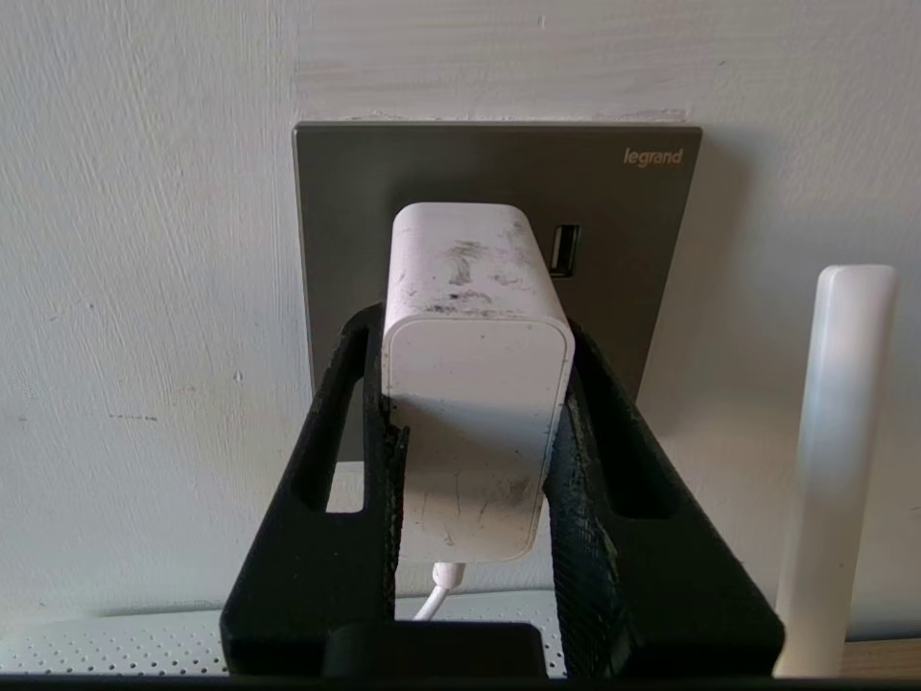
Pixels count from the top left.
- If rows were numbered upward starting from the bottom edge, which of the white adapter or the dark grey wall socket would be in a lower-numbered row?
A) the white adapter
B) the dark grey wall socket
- A) the white adapter
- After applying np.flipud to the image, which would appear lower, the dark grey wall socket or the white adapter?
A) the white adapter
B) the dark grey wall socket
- B) the dark grey wall socket
